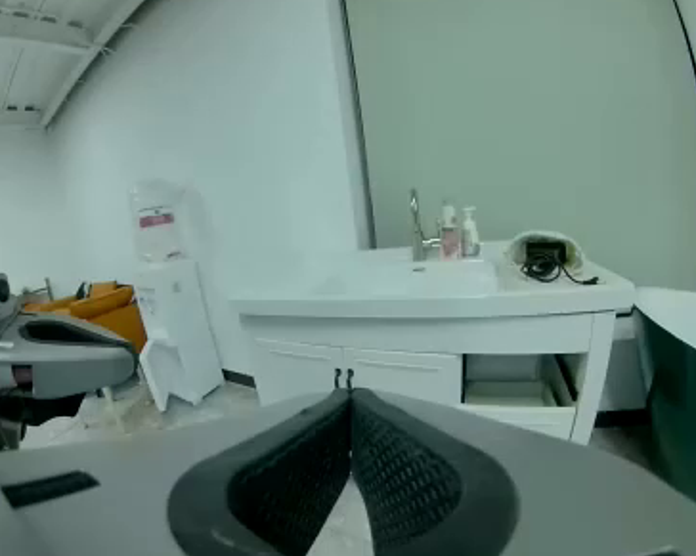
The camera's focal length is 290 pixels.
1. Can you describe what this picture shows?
A gripper's dark fingers point toward a white sink cabinet with bottles and a black cable on top, with a white water dispenser standing by the wall to the left.
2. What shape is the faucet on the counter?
It is a tall, slim upright post with a short spout.
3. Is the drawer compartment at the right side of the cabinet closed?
No, it's open.
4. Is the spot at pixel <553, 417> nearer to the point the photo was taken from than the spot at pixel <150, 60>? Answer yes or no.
yes
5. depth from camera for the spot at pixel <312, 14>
35.8 inches
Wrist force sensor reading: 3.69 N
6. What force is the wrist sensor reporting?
3.69 N
